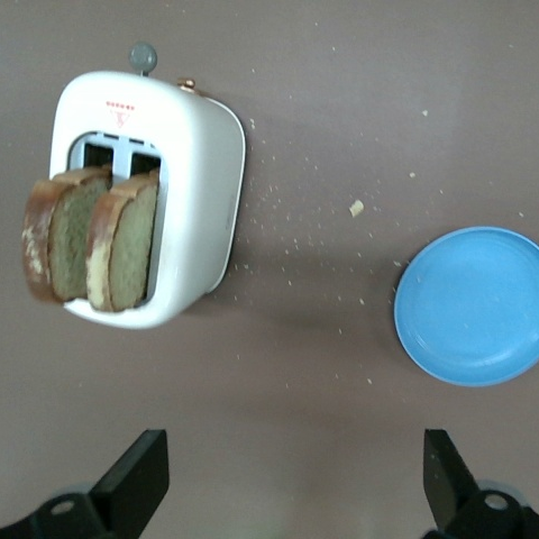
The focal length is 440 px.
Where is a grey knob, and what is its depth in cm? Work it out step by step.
Position in the image: (143, 55)
Edges: (132, 68), (153, 47)
Apparent span = √((153 - 132)² + (68 - 47)²) = 30 px
True span ≈ 2.5 cm
Depth = focal length · true span / apparent span = 440 · 2.5 / 30 = 36.7 cm
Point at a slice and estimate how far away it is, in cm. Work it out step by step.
Position in the image: (60, 204)
Edges: (44, 299), (73, 171)
Apparent span = √((73 - 44)² + (299 - 171)²) = 131 px
True span ≈ 10.1 cm
Depth = focal length · true span / apparent span = 440 · 10.1 / 131 = 33.9 cm
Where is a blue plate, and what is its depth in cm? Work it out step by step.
Position in the image: (480, 297)
Edges: (478, 227), (478, 385)
Apparent span = 385 - 227 = 158 px
True span ≈ 19.8 cm
Depth = focal length · true span / apparent span = 440 · 19.8 / 158 = 55.1 cm
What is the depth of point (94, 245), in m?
0.306
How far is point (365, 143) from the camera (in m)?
0.503
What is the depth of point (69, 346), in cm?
58.9
